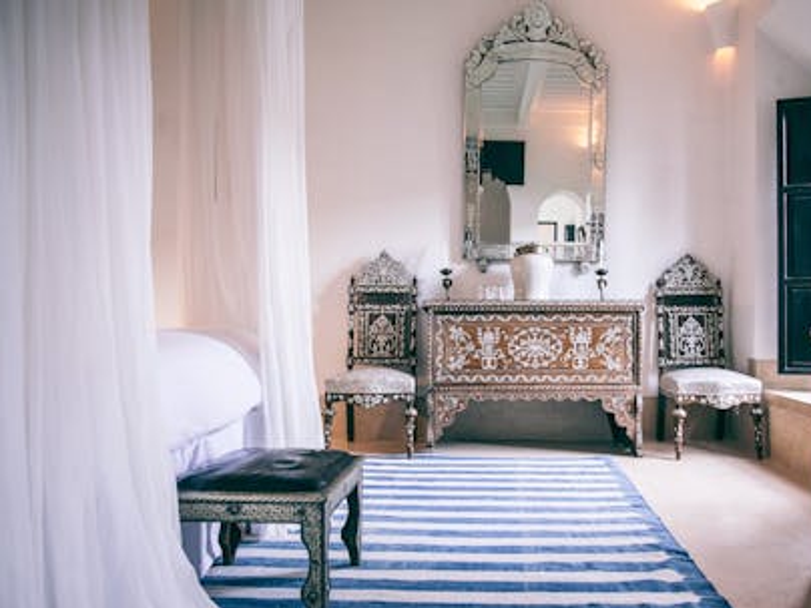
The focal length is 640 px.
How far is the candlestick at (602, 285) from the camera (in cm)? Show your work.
Edge pixels: (601, 267), (601, 300)
True size: about 25.1 cm
Apparent size = 300 - 267 = 33 px
Distance from the camera = focal length * true size / apparent size = 640 * 25.1 / 33 = 486.8 cm
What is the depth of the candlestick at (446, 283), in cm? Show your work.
Edge pixels: (446, 267), (447, 299)
True size: about 23.9 cm
Apparent size = sqrt((447 - 446)^2 + (299 - 267)^2) = 32 px
Distance from the camera = focal length * true size / apparent size = 640 * 23.9 / 32 = 478.0 cm
